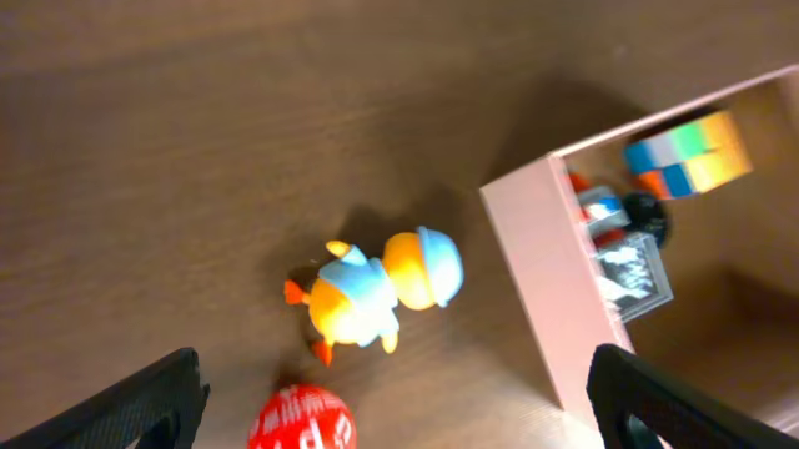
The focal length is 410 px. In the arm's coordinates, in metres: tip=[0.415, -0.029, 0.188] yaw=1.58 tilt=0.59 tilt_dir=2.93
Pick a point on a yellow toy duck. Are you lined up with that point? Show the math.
Yellow toy duck: at (358, 286)
Going straight down, the gripper lands at: (361, 309)
Gap right in the image ≈ -0.002 m
Gap up in the image ≈ 0.014 m
Image right, in the arm's axes = (cos(yaw), sin(yaw)) = (cos(1.58), sin(1.58)) = (-0.009, 1.000)
Image up, in the arm's axes = (-sin(yaw), cos(yaw)) = (-1.000, -0.009)
Move = gap right × image right + gap up × image up = -0.002 × (-0.009, 1.000) + 0.014 × (-1.000, -0.009) = (-0.014, -0.002) m
Goal = tip + move = (0.415, -0.029) + (-0.014, -0.002) = (0.401, -0.031) m
Distance to move = √((-0.014)² + (-0.002)²) = 0.014 m
Lined up (within 0.02 m)? 0.014 < 0.02, so yes
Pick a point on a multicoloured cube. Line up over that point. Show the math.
Multicoloured cube: at (689, 160)
Going straight down, the gripper lands at: (361, 309)
Gap right in the image ≈ 0.231 m
Gap up in the image ≈ 0.106 m
Image right, in the arm's axes = (cos(yaw), sin(yaw)) = (cos(1.58), sin(1.58)) = (-0.009, 1.000)
Image up, in the arm's axes = (-sin(yaw), cos(yaw)) = (-1.000, -0.009)
Move = gap right × image right + gap up × image up = 0.231 × (-0.009, 1.000) + 0.106 × (-1.000, -0.009) = (-0.108, 0.230) m
Goal = tip + move = (0.415, -0.029) + (-0.108, 0.230) = (0.307, 0.201) m
Distance to move = √((-0.108)² + 0.230²) = 0.254 m
Lined up already (within 0.02 m)? 0.254 ≥ 0.02, so no
